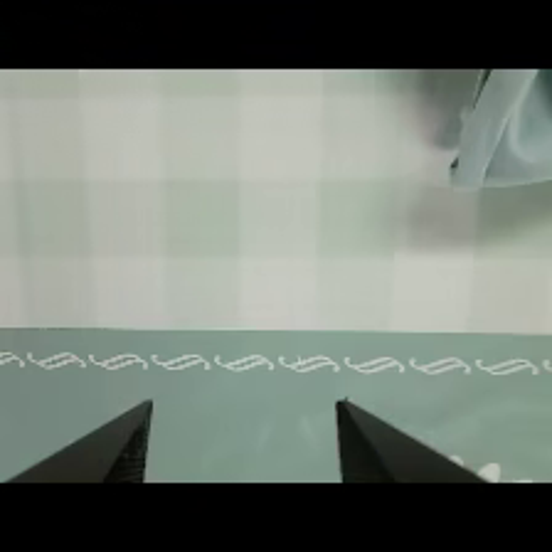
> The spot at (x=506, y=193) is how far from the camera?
29.2 cm.
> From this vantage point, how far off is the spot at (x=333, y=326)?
31.5 cm.
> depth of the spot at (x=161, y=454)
34.2 cm.
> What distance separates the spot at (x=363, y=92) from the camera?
28.2 cm.
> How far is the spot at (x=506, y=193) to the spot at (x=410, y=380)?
11.2 cm.
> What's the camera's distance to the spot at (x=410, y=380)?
32.2 cm.
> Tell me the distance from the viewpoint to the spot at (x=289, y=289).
31.0 cm.
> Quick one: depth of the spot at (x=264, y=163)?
29.2 cm.
